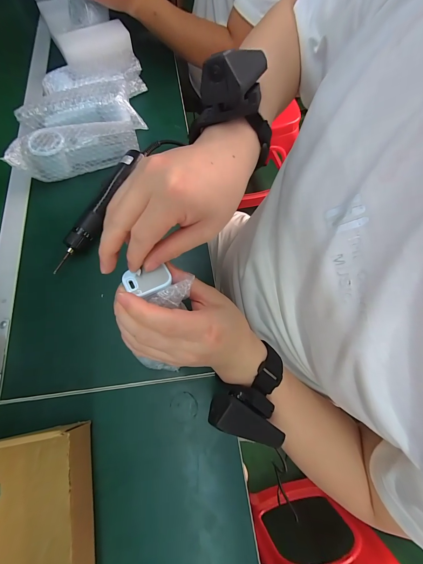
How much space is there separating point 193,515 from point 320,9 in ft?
1.731

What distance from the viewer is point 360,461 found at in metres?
0.282

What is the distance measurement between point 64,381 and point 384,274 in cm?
36.8

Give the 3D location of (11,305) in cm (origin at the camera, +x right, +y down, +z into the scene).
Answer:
(-29.6, 3.2, 34.7)

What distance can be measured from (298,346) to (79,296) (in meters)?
0.313

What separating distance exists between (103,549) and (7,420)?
17.9 centimetres

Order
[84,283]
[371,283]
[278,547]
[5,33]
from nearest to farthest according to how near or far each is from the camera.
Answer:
[371,283] → [84,283] → [278,547] → [5,33]

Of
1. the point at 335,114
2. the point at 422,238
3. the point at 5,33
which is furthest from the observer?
the point at 5,33

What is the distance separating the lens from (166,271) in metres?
0.214

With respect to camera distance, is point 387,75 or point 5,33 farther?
point 5,33

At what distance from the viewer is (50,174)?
1.292 feet

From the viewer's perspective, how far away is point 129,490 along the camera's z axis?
29.0 cm

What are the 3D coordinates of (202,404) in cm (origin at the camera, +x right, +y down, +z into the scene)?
(-1.6, 14.9, 32.3)

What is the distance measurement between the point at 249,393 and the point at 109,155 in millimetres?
415

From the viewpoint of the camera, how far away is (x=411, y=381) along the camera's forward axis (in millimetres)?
189

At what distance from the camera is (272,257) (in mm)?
295

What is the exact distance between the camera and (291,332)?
29.2cm

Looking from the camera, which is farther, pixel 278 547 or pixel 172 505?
pixel 278 547

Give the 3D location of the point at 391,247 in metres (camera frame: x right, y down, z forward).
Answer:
(0.122, -0.026, 0.188)

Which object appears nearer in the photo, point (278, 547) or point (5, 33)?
point (278, 547)

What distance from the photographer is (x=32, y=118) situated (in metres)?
0.379

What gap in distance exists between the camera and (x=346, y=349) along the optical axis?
0.232 meters

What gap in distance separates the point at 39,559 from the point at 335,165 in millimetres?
484
